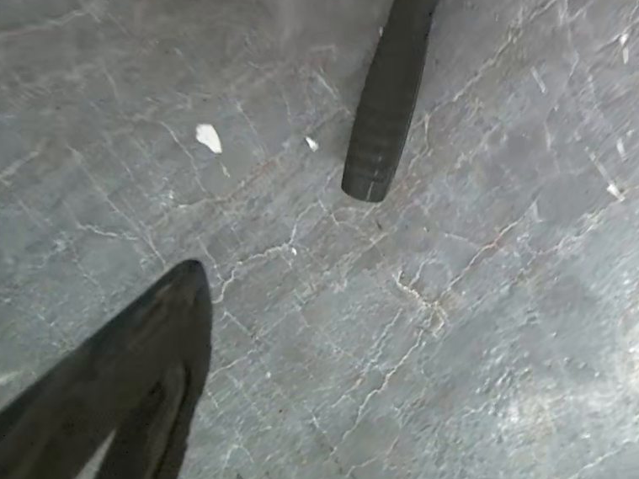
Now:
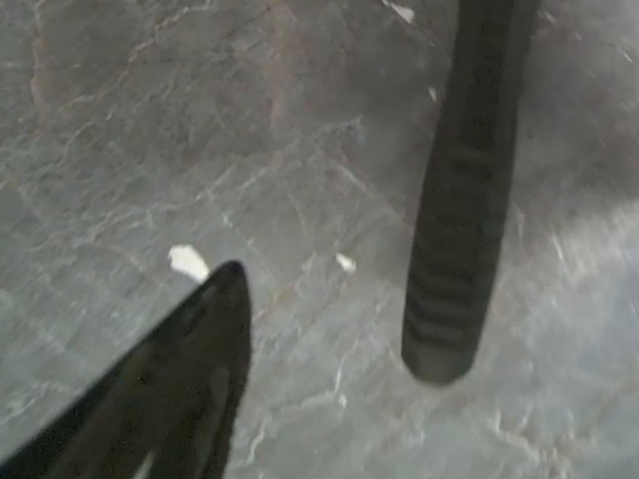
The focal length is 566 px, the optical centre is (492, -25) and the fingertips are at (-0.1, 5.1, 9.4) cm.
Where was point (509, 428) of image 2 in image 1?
[406, 281]
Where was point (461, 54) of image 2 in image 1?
out of view
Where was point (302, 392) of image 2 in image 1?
[266, 243]
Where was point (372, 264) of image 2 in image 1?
[328, 146]
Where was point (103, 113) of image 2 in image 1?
[176, 30]
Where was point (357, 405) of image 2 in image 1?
[303, 255]
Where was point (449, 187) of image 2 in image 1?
[384, 66]
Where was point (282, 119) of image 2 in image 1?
[287, 41]
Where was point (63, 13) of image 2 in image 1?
out of view
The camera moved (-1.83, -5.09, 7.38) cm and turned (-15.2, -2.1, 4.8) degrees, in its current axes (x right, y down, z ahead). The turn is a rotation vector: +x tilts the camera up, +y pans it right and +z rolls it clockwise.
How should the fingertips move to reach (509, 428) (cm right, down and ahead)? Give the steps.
In image 1: (406, 281)
Lens distortion: small
Corrected for the turn = (406, 281) rotated by (15.2, 2.1, -4.8) degrees = (452, 112)
Shift in y = 112 − 428 = -316 px
Pixels from centre = 112 − (-25) = 137 px
Depth = (focal length × move down − pixels from centre × move ahead) / shift = (566 × (-5.09) − 137 × 7.38) / (-316) = (-2880.94 − 1011.06) / (-316) = -3892 / (-316) = 12.3 cm
Right of the camera ≈ 0.4 cm
Down from the camera ≈ 9.2 cm
From the fingertips = (right, down, depth) − fingertips = (0.4, 9.2, 12.3) − (-0.1, 5.1, 9.4) = (0.5, 4.1, 2.9) cm
Would the fingertips close on that exact spot? no
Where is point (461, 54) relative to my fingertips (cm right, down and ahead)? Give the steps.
In image 1: out of view, so can't triangulate
Estimated depth ≈ 9.9 cm
Right of the camera = (x − centre x) × depth / focal length = (461 − 492) × 9.9 / 566 = -0.5 cm
Down from the camera = (y − centre y) × depth / focal length = (54 − (-25)) × 9.9 / 566 = 1.4 cm
From the fingertips = (right, down, depth) − fingertips = (-0.5, 1.4, 9.9) − (-0.1, 5.1, 9.4) = (-0.4, -3.7, 0.5) cm
Would the fingertips close on that exact spot? no
